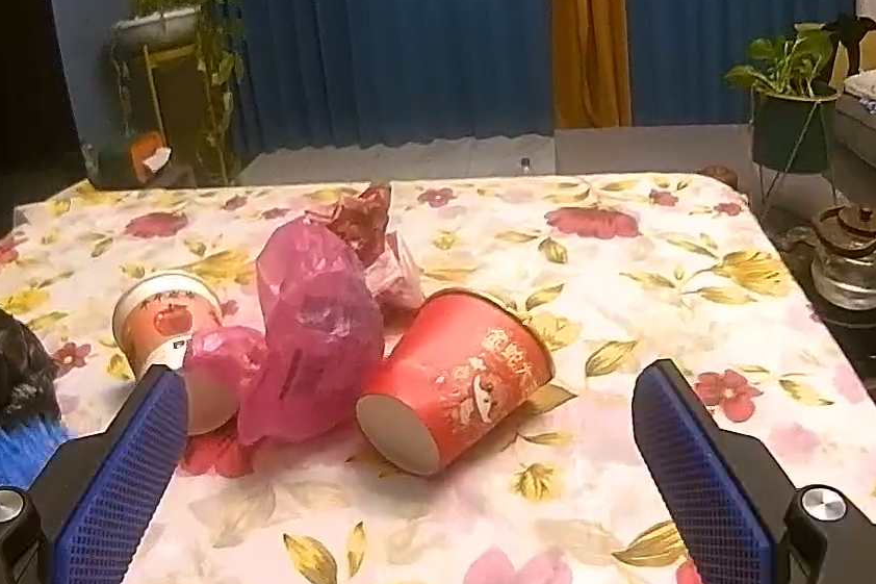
physical length of the red paper cup: 0.097m
required jaw opening for the red paper cup: 0.063m
